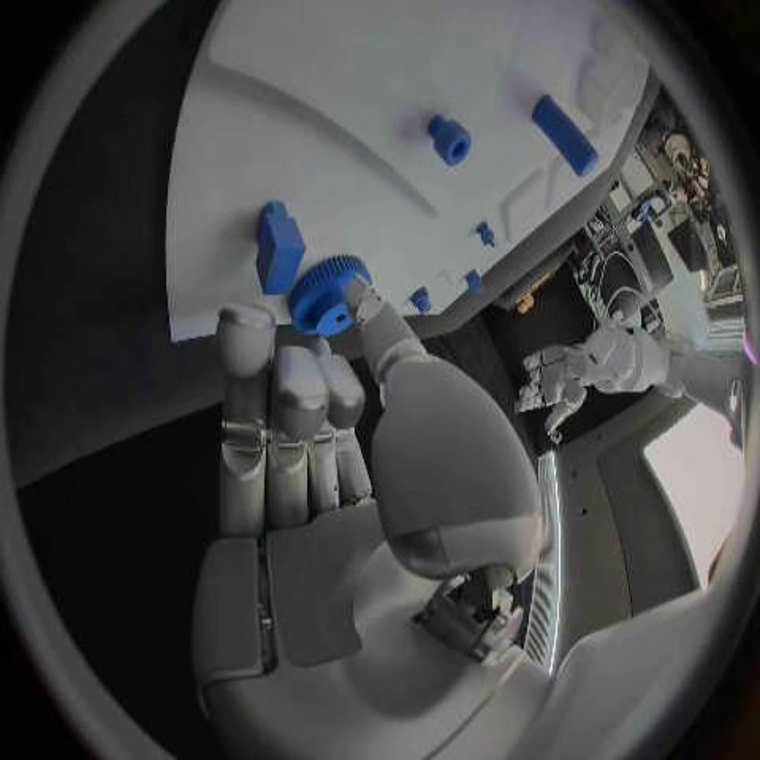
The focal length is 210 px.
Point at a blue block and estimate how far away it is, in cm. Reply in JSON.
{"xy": [279, 246], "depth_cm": 6.3}
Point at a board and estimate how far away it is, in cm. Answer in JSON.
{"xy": [366, 144], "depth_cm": 6.7}
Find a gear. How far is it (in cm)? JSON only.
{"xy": [328, 293], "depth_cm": 12.7}
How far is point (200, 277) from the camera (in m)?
0.077
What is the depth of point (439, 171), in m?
0.096
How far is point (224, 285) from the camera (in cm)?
9.0
